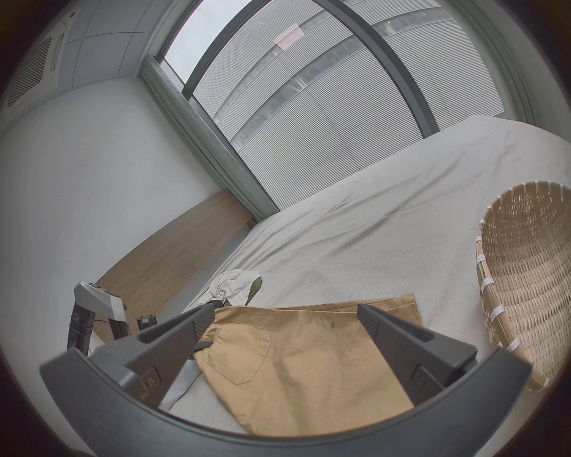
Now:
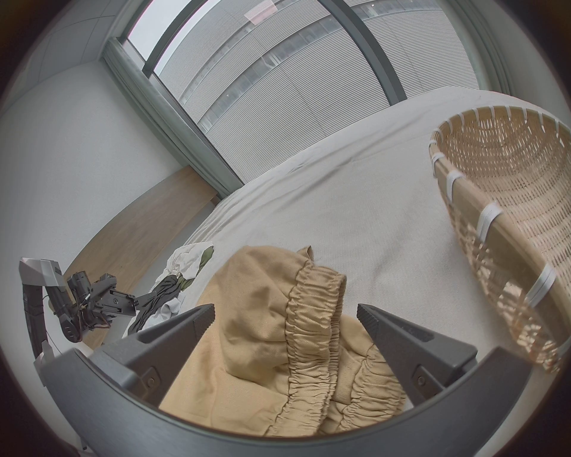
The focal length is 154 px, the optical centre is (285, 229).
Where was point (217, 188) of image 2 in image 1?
[253, 211]
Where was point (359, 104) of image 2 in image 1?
[393, 135]
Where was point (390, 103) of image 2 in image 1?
[421, 131]
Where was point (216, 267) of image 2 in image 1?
[269, 300]
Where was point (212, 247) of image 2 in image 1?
[260, 278]
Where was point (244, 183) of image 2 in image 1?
[279, 209]
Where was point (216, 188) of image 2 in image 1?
[252, 212]
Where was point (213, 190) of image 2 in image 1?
[249, 213]
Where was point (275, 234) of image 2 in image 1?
[334, 278]
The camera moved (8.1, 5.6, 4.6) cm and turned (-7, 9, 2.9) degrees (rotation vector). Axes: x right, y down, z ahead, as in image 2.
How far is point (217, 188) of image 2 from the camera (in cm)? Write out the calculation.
Same point in image 1: (253, 211)
Lens distortion: small
With the camera's turn undone = (253, 211) rotated by (7, -9, -2.9) degrees = (224, 193)
Shift in x = 224 − 217 = 7 px, too small to triangulate
Estimated depth ≈ 132.6 cm
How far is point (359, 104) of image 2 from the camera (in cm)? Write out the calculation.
Same point in image 1: (393, 135)
Lens distortion: too large to triangulate
Estimated depth ≈ 78.3 cm
